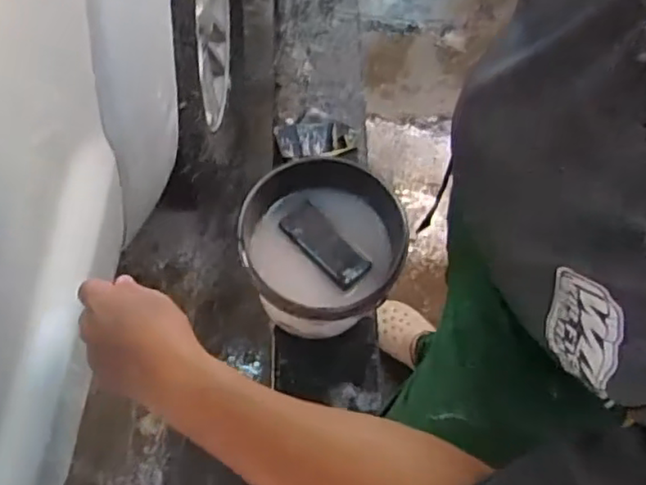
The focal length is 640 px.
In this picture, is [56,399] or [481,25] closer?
[56,399]

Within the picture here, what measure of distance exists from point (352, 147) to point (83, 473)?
2.914ft

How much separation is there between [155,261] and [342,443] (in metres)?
1.13

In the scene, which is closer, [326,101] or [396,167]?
[326,101]

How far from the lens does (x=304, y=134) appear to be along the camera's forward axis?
118.8 centimetres

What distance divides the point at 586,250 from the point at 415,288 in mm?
1206

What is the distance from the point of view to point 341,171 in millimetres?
928

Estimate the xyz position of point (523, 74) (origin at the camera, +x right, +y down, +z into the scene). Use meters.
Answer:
(0.122, -0.102, 0.389)

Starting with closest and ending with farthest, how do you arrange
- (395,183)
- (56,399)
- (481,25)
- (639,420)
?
(639,420) → (56,399) → (395,183) → (481,25)

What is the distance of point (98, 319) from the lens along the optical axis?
1.632 ft

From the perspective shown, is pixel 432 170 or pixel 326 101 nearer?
pixel 326 101

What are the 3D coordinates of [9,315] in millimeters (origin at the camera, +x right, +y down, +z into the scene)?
(-250, 58, 509)

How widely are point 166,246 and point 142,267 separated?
7.5 centimetres

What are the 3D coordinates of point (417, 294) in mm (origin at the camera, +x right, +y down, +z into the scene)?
(226, 124, 1519)

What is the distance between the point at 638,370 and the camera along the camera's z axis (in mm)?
295

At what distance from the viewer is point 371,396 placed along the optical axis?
1026mm

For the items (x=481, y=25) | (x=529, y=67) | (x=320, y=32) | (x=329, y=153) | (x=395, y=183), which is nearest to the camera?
(x=529, y=67)

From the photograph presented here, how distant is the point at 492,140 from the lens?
46.7 centimetres

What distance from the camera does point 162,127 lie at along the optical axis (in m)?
0.87

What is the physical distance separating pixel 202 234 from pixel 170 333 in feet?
3.51

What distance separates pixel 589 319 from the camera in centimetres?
34.5

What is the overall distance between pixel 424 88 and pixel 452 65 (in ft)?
0.41

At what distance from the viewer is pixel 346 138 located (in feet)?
3.92
